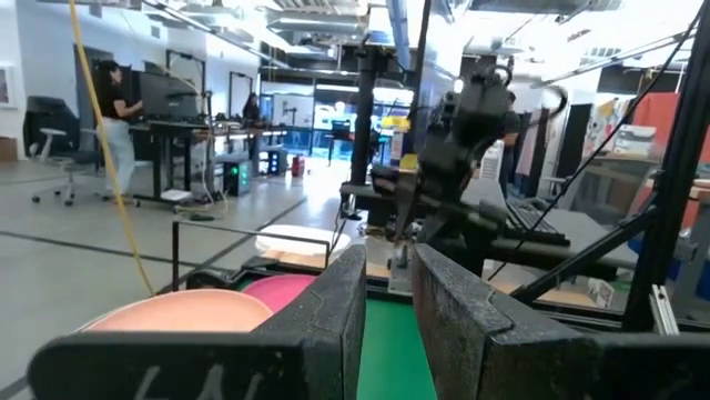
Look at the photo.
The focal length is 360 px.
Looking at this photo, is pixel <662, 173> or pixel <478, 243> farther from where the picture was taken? Pixel <478, 243>
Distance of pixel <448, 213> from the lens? Approximately 43.8 centimeters
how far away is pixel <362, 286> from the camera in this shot Approximately 8.4 centimeters
